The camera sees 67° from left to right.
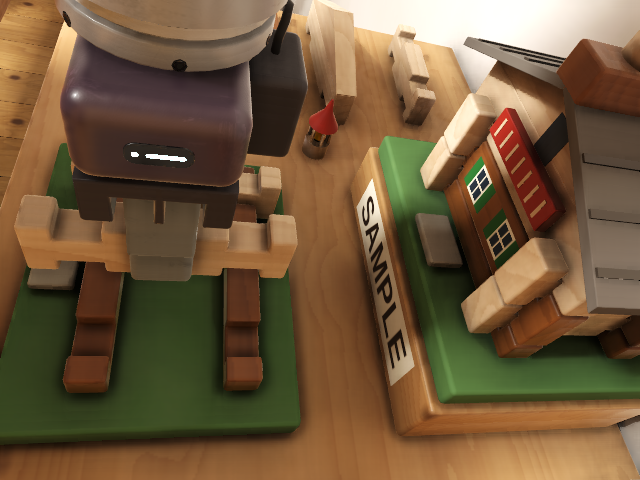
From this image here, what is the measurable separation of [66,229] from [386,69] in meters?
0.42

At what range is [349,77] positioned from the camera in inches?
17.46

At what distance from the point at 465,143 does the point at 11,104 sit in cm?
148.5

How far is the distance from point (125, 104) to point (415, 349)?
22.2 cm

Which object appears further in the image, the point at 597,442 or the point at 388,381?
the point at 597,442

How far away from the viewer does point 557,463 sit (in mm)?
326

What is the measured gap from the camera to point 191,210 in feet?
0.63

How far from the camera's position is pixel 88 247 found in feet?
0.75

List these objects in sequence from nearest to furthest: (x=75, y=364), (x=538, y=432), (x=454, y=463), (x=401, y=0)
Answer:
(x=75, y=364) < (x=454, y=463) < (x=538, y=432) < (x=401, y=0)

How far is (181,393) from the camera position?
0.27 meters

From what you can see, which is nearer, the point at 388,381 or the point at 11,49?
the point at 388,381

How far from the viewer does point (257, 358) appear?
271 mm

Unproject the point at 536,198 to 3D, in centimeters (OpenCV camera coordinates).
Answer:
(11.1, -2.1, 24.7)

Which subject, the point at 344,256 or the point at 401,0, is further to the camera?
the point at 401,0

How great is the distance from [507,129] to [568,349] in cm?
14.0

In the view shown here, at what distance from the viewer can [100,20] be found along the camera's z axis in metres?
0.12

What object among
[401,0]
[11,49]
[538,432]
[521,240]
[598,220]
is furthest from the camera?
[11,49]

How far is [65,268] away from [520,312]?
259mm

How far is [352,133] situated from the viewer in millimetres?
466

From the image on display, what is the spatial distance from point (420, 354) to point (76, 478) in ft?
0.64

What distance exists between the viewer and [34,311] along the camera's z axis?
26.9cm

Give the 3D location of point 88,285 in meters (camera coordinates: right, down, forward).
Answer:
(-0.128, 0.025, 0.268)

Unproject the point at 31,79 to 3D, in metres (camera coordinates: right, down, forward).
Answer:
(-0.870, -0.484, 1.455)
